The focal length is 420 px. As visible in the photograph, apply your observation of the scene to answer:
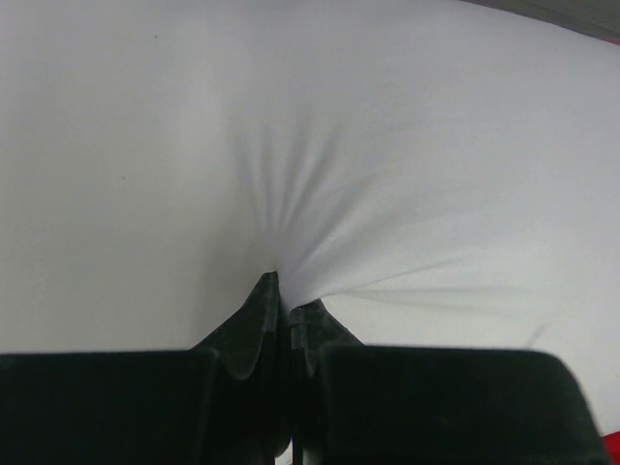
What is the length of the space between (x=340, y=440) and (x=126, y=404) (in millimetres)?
16

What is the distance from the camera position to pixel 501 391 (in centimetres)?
3.3

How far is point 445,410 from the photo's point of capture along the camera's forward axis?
0.104 ft

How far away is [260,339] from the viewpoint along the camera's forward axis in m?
0.09

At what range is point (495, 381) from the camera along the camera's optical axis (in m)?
0.03

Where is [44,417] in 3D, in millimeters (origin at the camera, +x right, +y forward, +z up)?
(-20, 30, -14)

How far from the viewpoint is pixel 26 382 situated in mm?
32

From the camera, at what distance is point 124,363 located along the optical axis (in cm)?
3.4

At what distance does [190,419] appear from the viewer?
32 mm

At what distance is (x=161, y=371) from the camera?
1.32 inches

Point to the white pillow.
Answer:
[422,145]

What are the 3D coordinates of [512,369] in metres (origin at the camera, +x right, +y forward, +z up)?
(0.017, 0.035, -0.011)

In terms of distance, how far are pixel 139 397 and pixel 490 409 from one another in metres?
0.03
